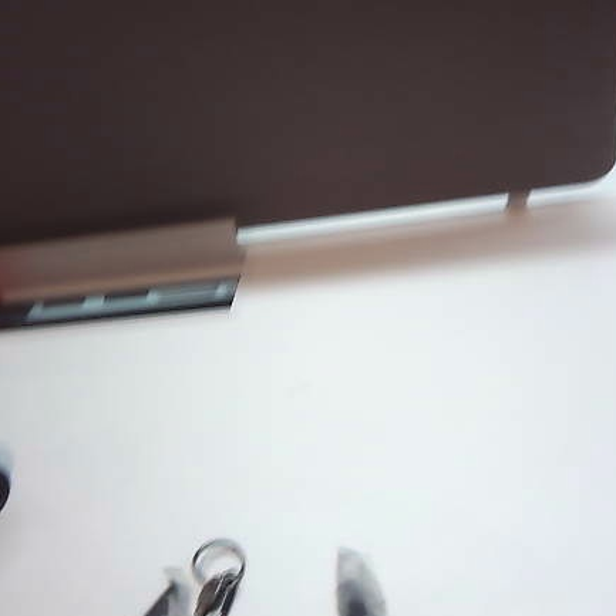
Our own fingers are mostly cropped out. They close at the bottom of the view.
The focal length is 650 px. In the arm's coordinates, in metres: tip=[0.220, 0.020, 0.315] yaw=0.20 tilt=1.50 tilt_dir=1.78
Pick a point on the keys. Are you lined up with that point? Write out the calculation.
Keys: at (214, 579)
Where the gripper would land if lowered vertically: below the picture
Error right in the picture ≈ -0.127 m
Error up in the picture ≈ 0.205 m
Picture right, in the arm's axes = (cos(yaw), sin(yaw)) = (cos(0.20), sin(0.20)) = (0.980, 0.199)
Picture up, in the arm's axes = (-sin(yaw), cos(yaw)) = (-0.199, 0.980)
Move = error right × picture right + error up × picture up = -0.127 × (0.980, 0.199) + 0.205 × (-0.199, 0.980) = (-0.165, 0.176) m
Goal = tip + move = (0.220, 0.020) + (-0.165, 0.176) = (0.055, 0.196) m
Distance to move = √((-0.165)² + 0.176²) = 0.241 m
Lined up (within 0.02 m)? 0.241 ≥ 0.02, so no
